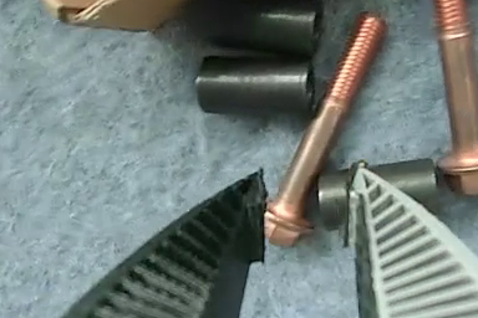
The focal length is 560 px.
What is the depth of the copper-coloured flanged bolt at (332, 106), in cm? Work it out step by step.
True size ≈ 7.5 cm
Endpoints: (279, 244), (369, 13)
Apparent size = √((369 − 279)² + (244 − 13)²) = 248 px
Distance from the camera = focal length × true size ÷ apparent size = 560 × 7.5 ÷ 248 = 16.9 cm
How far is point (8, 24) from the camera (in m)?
0.200
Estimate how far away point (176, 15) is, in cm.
18.7
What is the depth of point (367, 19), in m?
0.169
